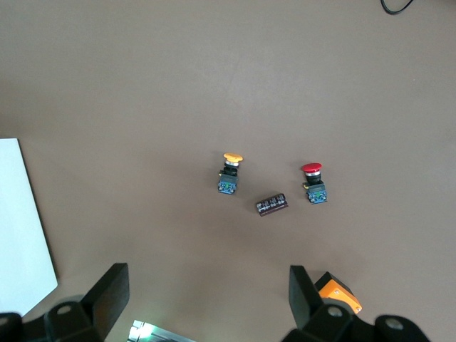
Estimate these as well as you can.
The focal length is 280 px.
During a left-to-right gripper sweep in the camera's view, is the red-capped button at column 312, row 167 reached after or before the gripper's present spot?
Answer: after
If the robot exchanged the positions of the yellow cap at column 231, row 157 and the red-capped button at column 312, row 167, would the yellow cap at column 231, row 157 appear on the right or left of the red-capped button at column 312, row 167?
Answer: right
